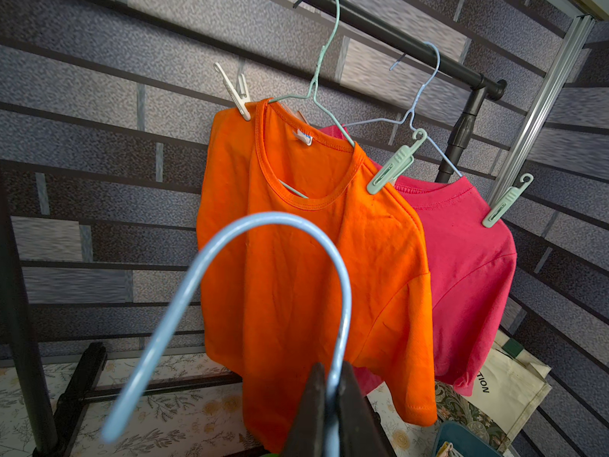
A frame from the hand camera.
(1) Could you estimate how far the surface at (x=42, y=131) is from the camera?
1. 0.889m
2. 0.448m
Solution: 2
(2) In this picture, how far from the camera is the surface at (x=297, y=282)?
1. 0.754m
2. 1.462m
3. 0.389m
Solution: 3
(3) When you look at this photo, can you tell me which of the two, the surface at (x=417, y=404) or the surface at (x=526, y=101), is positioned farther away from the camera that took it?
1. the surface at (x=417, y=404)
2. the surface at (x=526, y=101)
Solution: 2
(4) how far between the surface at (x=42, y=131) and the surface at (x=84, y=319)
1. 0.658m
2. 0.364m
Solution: 2
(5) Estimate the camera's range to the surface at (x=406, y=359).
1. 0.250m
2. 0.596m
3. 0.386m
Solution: 1
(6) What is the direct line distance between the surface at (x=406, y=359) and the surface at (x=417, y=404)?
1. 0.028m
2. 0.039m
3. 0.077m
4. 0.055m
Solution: 2
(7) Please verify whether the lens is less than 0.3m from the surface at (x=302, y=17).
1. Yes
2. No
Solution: 2
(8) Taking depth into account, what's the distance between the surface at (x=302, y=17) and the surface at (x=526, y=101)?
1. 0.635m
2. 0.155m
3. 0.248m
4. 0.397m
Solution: 1
